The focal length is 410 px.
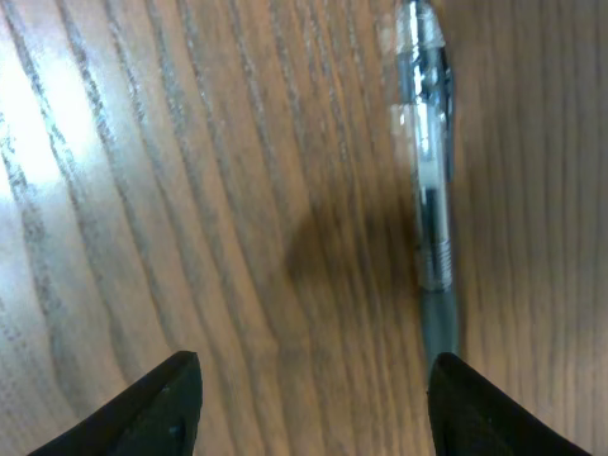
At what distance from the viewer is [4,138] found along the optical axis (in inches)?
4.23

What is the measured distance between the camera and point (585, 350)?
0.151m

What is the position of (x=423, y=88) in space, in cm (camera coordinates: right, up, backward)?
(3.2, 3.7, -10.9)

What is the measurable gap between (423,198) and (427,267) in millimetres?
22

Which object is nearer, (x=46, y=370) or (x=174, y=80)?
(x=174, y=80)

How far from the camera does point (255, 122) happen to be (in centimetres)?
11.3

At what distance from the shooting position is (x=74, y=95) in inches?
4.17

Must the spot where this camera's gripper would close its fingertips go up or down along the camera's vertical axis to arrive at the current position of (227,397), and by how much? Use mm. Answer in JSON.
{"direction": "down", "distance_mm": 24}

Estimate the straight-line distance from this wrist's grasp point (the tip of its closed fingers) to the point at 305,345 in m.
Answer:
0.042

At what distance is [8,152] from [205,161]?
5.1cm

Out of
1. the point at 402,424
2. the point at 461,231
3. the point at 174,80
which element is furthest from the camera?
the point at 402,424

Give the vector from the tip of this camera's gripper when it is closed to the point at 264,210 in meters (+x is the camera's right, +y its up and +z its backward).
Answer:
(-0.013, 0.039, -0.026)

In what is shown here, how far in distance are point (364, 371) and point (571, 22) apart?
0.125 m

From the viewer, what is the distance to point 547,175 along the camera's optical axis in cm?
12.7

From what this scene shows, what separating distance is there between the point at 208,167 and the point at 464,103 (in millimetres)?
75

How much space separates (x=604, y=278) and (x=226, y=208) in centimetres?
13.3

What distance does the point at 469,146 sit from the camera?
0.121m

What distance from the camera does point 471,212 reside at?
128 millimetres

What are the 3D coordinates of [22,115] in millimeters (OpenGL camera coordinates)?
(-72, 29, -106)

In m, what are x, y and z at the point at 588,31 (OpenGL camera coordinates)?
(0.081, 0.056, -0.114)

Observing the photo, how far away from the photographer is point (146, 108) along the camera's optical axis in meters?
0.109

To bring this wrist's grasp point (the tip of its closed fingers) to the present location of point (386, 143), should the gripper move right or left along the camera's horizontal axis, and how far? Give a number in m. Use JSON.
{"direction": "right", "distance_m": 0.023}

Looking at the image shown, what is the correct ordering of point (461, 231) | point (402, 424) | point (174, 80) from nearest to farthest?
point (174, 80), point (461, 231), point (402, 424)

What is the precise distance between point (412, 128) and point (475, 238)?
0.042 m

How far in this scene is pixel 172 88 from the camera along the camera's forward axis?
108mm

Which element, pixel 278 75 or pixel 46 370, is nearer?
pixel 278 75

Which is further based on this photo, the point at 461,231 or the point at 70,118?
the point at 461,231
